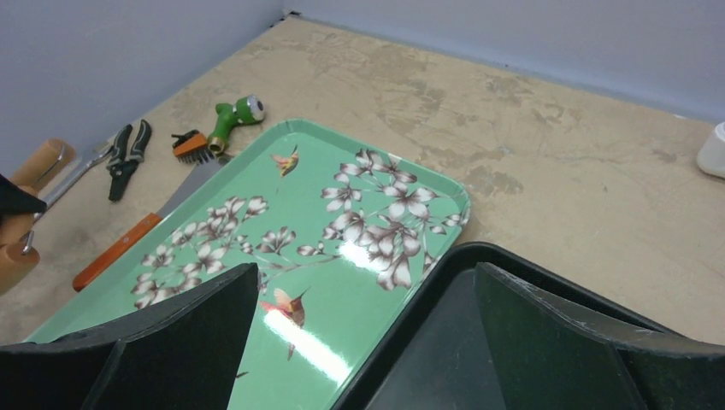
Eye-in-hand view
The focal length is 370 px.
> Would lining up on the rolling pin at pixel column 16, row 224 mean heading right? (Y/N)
N
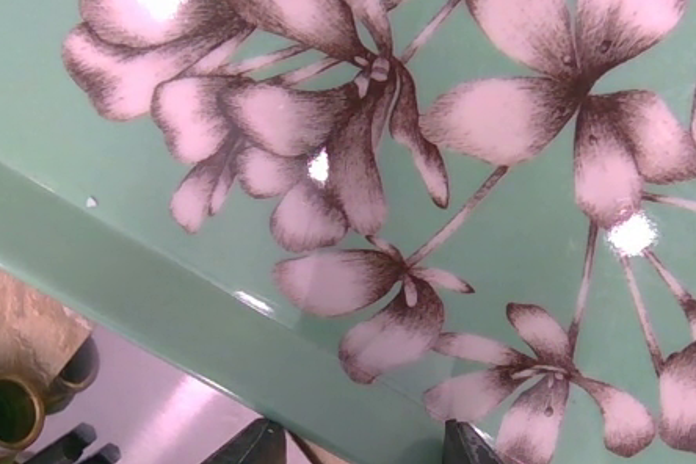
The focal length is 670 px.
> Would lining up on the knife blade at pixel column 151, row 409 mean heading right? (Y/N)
N
